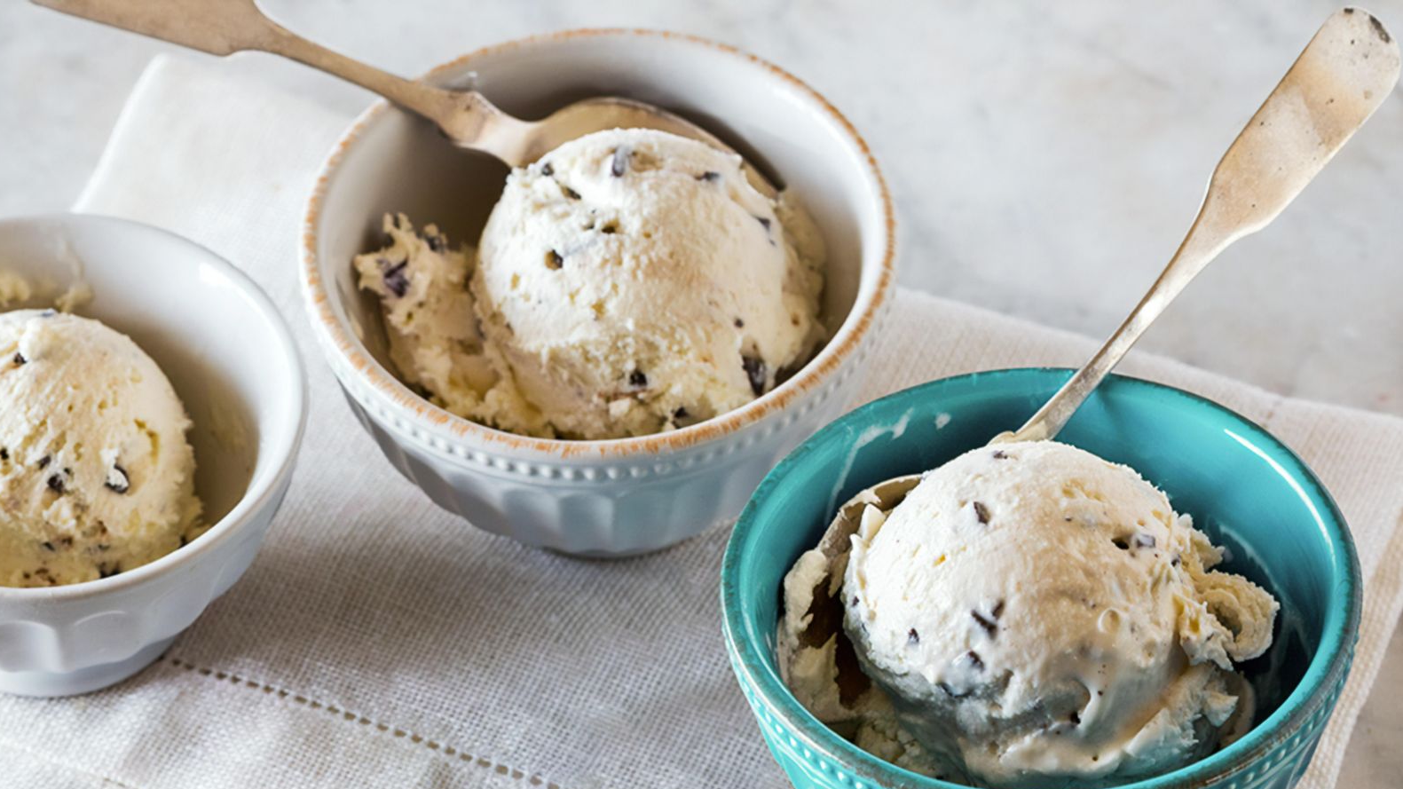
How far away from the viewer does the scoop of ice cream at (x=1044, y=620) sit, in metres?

0.44 m

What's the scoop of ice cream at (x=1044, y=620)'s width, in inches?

3 in

